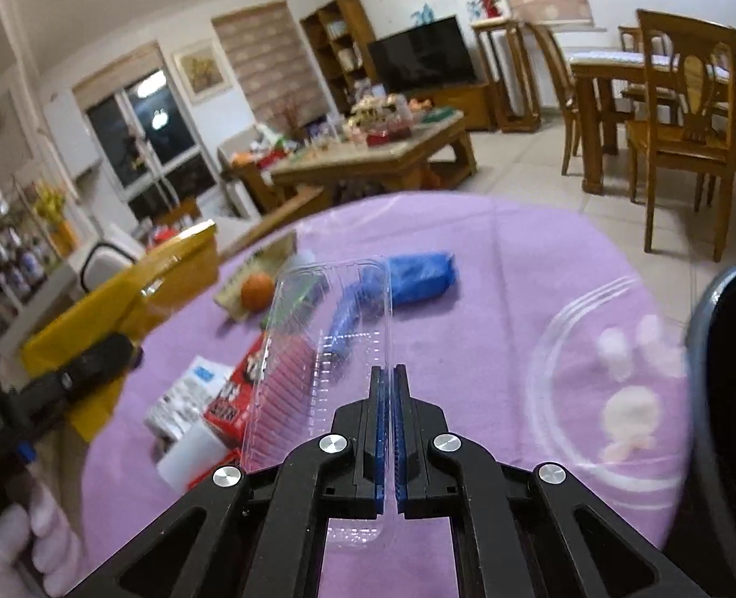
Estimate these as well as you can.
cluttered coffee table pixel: (375, 154)
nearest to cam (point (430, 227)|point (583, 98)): Point (430, 227)
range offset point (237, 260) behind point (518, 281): 24.9 centimetres
